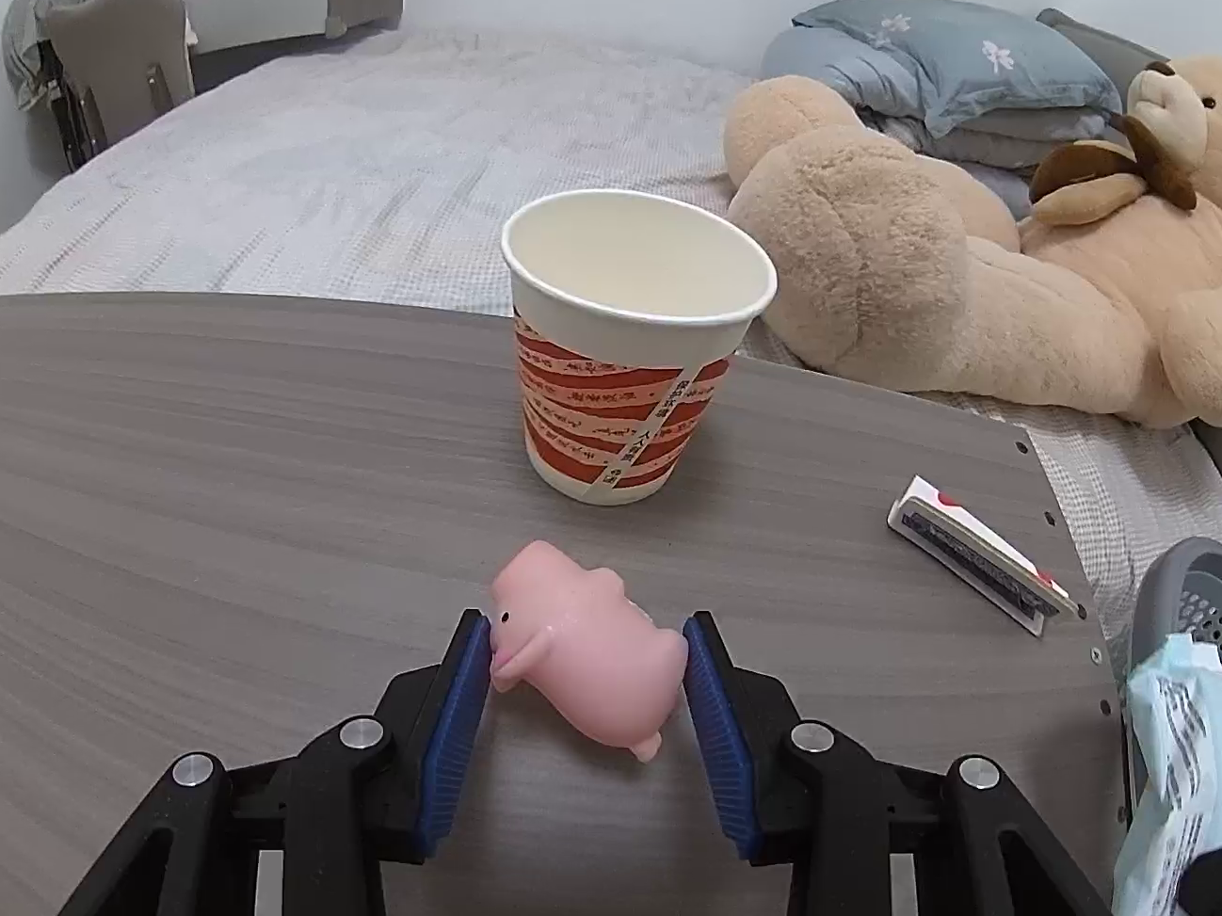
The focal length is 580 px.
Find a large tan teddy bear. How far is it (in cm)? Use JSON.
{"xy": [955, 311], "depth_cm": 31.2}
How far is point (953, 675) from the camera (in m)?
0.159
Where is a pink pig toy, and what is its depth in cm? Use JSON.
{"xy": [568, 630], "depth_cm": 10.7}
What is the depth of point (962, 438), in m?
0.236
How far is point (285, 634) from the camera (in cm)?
14.4
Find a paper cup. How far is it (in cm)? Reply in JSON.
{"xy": [635, 294], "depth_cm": 17.0}
